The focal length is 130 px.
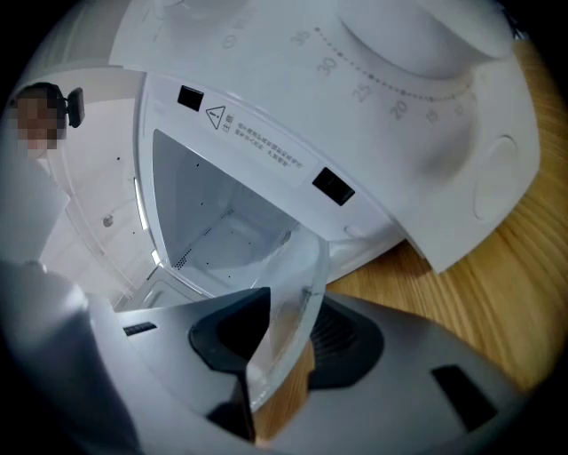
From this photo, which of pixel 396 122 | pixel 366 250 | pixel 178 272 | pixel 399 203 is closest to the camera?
pixel 396 122

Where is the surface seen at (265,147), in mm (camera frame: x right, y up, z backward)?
(-12, 38, -61)

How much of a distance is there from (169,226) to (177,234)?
0.158 feet

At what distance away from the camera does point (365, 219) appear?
0.236ft

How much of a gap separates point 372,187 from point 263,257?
1.155 ft

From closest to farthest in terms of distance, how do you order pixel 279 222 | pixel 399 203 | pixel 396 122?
pixel 396 122
pixel 399 203
pixel 279 222

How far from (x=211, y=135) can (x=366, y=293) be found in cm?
15.9

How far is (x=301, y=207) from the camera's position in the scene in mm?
78

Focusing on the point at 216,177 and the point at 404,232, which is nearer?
the point at 404,232

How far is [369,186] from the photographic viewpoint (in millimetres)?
61

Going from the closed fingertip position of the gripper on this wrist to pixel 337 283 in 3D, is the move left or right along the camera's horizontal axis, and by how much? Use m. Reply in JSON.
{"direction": "right", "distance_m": 0.060}

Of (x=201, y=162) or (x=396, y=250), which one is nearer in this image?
(x=396, y=250)

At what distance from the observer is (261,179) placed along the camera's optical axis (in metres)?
0.073

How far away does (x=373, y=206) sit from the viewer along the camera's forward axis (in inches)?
2.63

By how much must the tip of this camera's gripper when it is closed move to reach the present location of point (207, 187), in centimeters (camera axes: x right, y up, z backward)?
(-15.8, 12.7, -13.5)

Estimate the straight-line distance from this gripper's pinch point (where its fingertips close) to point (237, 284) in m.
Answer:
0.236

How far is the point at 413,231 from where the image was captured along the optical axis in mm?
68

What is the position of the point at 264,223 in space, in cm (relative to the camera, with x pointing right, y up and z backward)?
(-7.6, 0.3, -41.8)

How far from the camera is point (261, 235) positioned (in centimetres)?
42.1

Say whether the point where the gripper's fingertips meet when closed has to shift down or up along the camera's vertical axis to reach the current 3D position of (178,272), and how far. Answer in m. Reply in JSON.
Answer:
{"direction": "down", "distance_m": 0.048}

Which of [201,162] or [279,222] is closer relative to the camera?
[201,162]

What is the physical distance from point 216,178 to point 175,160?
15.1 cm

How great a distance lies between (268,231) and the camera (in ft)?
1.424

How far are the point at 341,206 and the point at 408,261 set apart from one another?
0.235 ft

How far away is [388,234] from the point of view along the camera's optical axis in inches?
2.90

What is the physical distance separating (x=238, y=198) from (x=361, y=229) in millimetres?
365

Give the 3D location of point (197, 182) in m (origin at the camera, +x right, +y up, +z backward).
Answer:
(-0.156, 0.071, -0.197)
